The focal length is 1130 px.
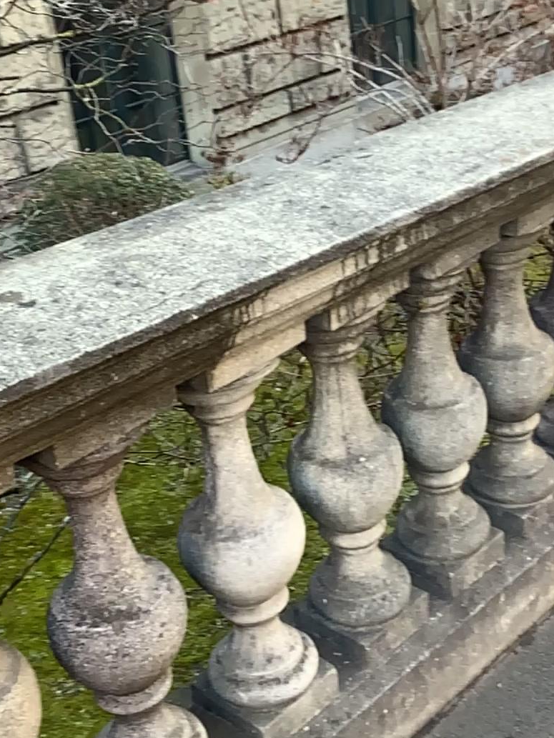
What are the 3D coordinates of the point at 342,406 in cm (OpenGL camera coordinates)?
(11, -6, -196)

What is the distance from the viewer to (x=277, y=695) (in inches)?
75.5

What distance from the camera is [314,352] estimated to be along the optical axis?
1.89 m

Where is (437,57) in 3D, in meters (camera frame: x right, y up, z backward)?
(0.44, 0.84, -3.03)

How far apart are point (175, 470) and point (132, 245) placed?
135cm

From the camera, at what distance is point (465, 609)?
2.21 meters

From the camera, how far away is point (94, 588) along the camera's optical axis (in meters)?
1.60

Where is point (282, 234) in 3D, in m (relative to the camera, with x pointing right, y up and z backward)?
(0.01, 0.18, -1.55)

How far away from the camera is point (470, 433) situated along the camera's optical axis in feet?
6.93

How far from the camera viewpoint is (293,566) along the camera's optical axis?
80.7 inches

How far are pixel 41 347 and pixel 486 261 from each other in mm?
1107

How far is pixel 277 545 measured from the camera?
72.5 inches

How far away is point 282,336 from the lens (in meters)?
1.67

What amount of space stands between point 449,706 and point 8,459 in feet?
3.89

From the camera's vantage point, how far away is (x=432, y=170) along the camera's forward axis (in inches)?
70.2
